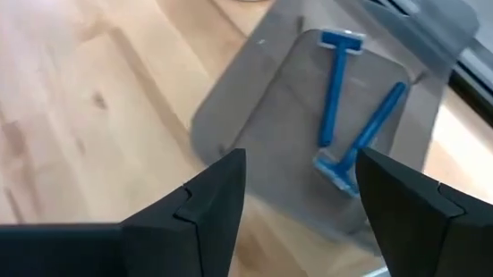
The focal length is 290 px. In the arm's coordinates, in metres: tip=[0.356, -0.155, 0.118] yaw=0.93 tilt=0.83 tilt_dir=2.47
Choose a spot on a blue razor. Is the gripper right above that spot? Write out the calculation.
Blue razor: pixel (335, 108)
Spot straight below the gripper: (289, 213)
Error right in the image ≈ 0.040 m
Error up in the image ≈ 0.085 m
Image right, in the arm's axes = (cos(yaw), sin(yaw)) = (cos(0.93), sin(0.93)) = (0.598, 0.802)
Image up, in the arm's axes = (-sin(yaw), cos(yaw)) = (-0.802, 0.598)
Move = error right × image right + error up × image up = 0.040 × (0.598, 0.802) + 0.085 × (-0.802, 0.598) = (-0.044, 0.083) m
Goal = tip + move = (0.356, -0.155) + (-0.044, 0.083) = (0.312, -0.072) m
Length of the move = √((-0.044)² + 0.083²) = 0.094 m
Lined up (within 0.02 m)? 0.094 ≥ 0.02, so no
